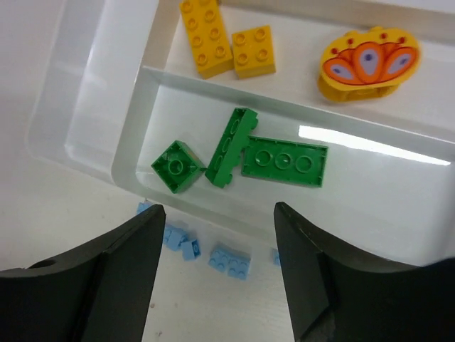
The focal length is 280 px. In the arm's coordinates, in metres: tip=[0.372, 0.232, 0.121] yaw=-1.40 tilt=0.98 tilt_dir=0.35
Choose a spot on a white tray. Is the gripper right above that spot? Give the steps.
White tray: at (384, 197)
Spot straight below the gripper: (252, 204)
Offset right in the image ≈ 0.104 m
Offset up in the image ≈ 0.004 m
Image right, in the arm's axes = (cos(yaw), sin(yaw)) = (cos(-1.40), sin(-1.40)) = (0.170, -0.985)
Image up, in the arm's axes = (-sin(yaw), cos(yaw)) = (0.985, 0.170)
Move = offset right × image right + offset up × image up = 0.104 × (0.170, -0.985) + 0.004 × (0.985, 0.170) = (0.022, -0.102) m
New position = tip + move = (0.372, 0.232) + (0.022, -0.102) = (0.394, 0.130) m
Length of the move = √(0.022² + (-0.102)²) = 0.104 m
Lined up (within 0.02 m)? 0.104 ≥ 0.02, so no
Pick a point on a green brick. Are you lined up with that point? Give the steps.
Green brick: at (272, 159)
Spot straight below the gripper: (252, 204)
Offset right in the image ≈ 0.019 m
Offset up in the image ≈ 0.036 m
Image right, in the arm's axes = (cos(yaw), sin(yaw)) = (cos(-1.40), sin(-1.40)) = (0.170, -0.985)
Image up, in the arm's axes = (-sin(yaw), cos(yaw)) = (0.985, 0.170)
Move = offset right × image right + offset up × image up = 0.019 × (0.170, -0.985) + 0.036 × (0.985, 0.170) = (0.039, -0.013) m
New position = tip + move = (0.372, 0.232) + (0.039, -0.013) = (0.411, 0.219) m
Length of the move = √(0.039² + (-0.013)²) = 0.041 m
Lined up (within 0.02 m)? 0.041 ≥ 0.02, so no
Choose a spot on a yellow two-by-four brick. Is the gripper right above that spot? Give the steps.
Yellow two-by-four brick: at (201, 16)
Spot straight below the gripper: (252, 204)
Offset right in the image ≈ -0.035 m
Offset up in the image ≈ 0.158 m
Image right, in the arm's axes = (cos(yaw), sin(yaw)) = (cos(-1.40), sin(-1.40)) = (0.170, -0.985)
Image up, in the arm's axes = (-sin(yaw), cos(yaw)) = (0.985, 0.170)
Move = offset right × image right + offset up × image up = -0.035 × (0.170, -0.985) + 0.158 × (0.985, 0.170) = (0.150, 0.061) m
New position = tip + move = (0.372, 0.232) + (0.150, 0.061) = (0.522, 0.293) m
Length of the move = √(0.150² + 0.061²) = 0.162 m
Lined up (within 0.02 m)? 0.162 ≥ 0.02, so no
